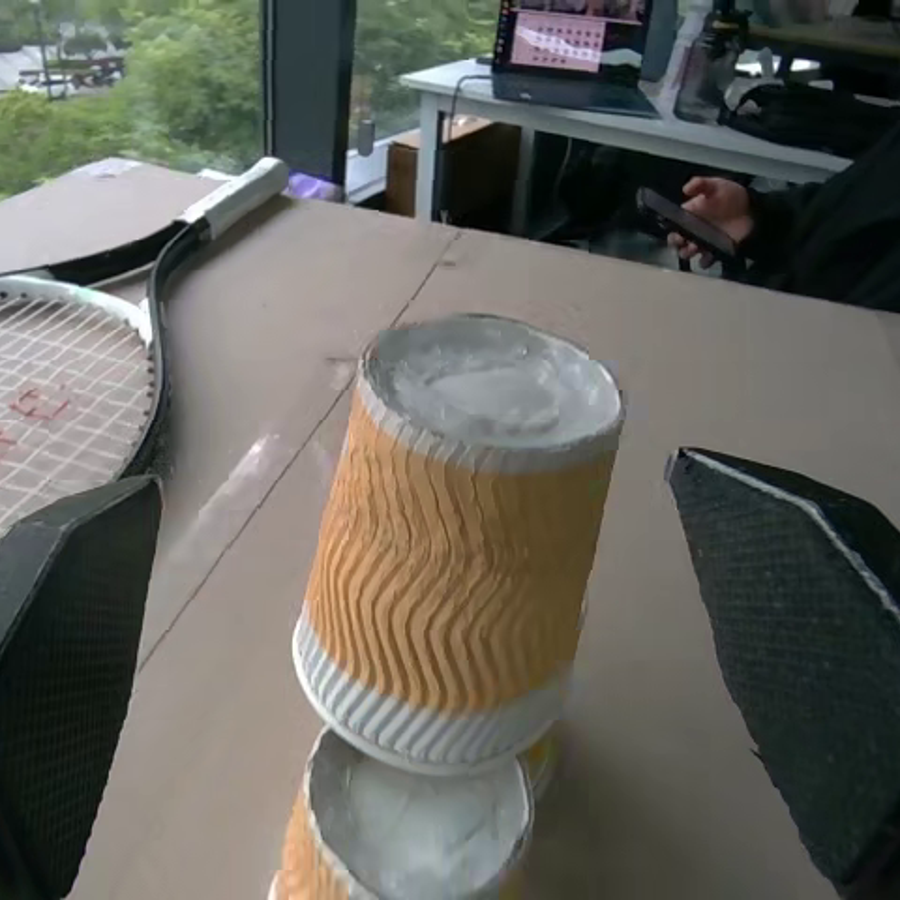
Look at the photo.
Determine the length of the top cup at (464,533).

10.3 cm

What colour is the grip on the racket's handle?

The racket's grip is white.

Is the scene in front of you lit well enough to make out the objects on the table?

Yes, daylight from the windows makes the objects on the table easy to see.

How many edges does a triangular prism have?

A triangular prism has nine edges.

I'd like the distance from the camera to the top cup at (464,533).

14.1 cm

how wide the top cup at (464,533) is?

5.8 cm

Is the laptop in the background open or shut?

The laptop is open, with its screen lit.

